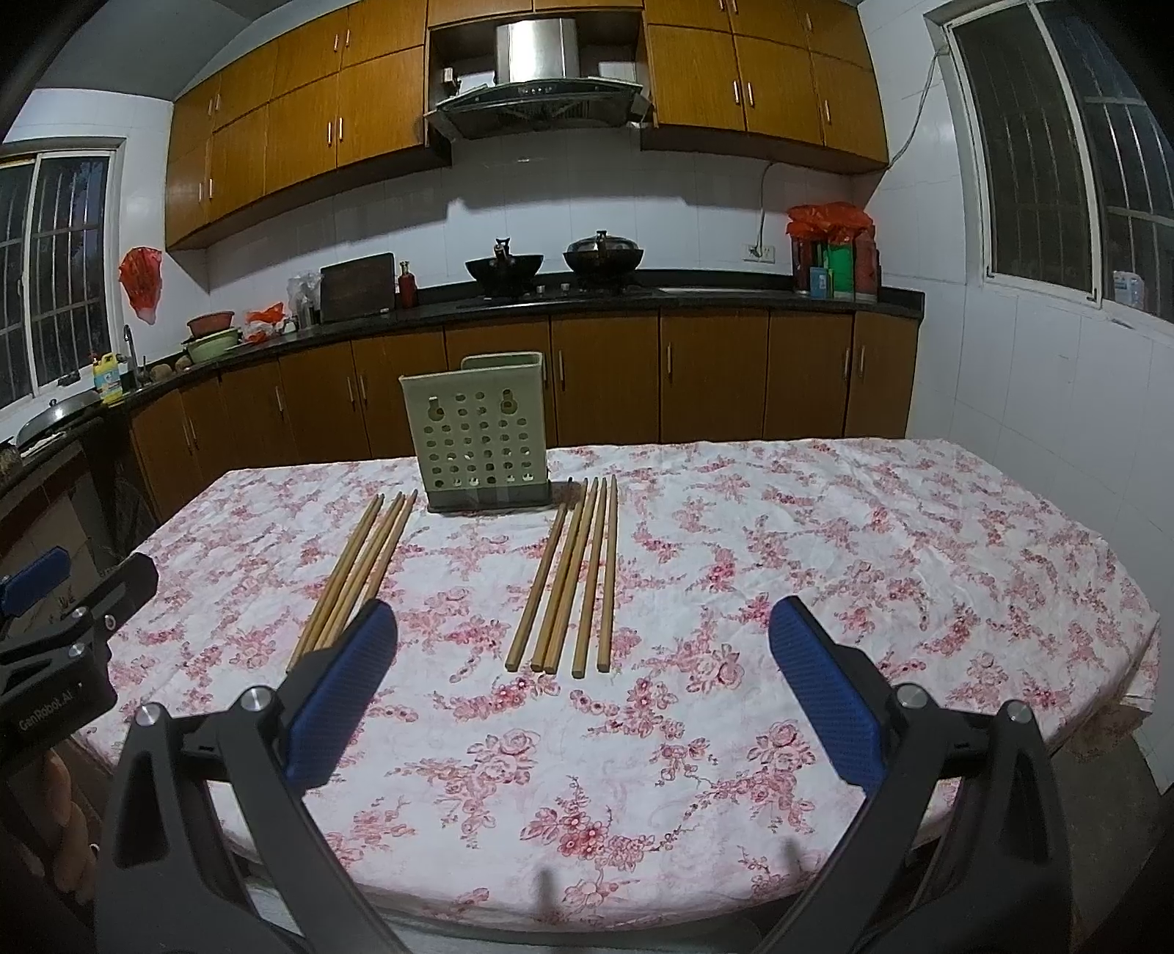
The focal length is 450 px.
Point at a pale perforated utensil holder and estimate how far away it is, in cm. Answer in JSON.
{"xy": [478, 419], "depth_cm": 41.2}
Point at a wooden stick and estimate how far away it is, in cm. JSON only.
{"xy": [360, 531], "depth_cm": 41.5}
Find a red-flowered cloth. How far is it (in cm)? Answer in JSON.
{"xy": [674, 787], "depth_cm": 18.4}
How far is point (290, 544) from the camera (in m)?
0.395
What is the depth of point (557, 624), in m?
0.299
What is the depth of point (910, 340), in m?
1.489
